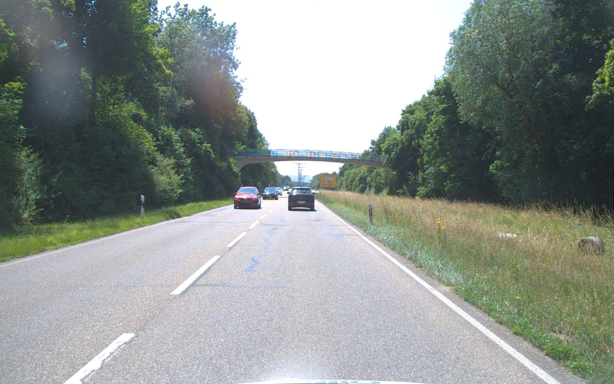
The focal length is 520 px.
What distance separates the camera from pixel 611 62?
17.7 m

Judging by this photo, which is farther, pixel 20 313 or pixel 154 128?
pixel 154 128

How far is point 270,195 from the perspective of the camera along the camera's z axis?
207 feet

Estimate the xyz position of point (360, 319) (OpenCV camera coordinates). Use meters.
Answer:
(0.56, 1.46, 6.06)

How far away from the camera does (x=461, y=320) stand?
6131 mm

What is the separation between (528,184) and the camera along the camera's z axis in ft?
102

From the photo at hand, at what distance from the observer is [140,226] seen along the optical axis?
18.7 m

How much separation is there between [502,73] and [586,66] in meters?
6.22

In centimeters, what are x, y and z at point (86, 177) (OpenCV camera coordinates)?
(-1161, -56, 2658)

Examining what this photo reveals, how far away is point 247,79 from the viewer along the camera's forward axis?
201 feet

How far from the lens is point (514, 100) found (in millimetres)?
29730

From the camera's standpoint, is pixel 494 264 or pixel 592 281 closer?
pixel 592 281

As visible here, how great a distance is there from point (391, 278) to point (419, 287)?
82 cm

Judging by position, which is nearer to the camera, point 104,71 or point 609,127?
point 104,71

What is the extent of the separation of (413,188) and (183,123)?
34.4m

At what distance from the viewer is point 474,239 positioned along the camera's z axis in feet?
40.7

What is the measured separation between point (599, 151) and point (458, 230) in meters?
21.7

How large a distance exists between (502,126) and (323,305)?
26462 mm

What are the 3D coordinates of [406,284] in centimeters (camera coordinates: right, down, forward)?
(154, 147, 836)

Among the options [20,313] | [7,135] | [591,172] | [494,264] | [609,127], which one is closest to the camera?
[20,313]

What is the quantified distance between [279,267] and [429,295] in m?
3.27

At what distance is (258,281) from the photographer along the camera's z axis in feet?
27.7

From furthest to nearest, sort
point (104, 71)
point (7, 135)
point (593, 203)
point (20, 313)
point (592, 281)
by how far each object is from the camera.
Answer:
point (593, 203), point (104, 71), point (7, 135), point (592, 281), point (20, 313)
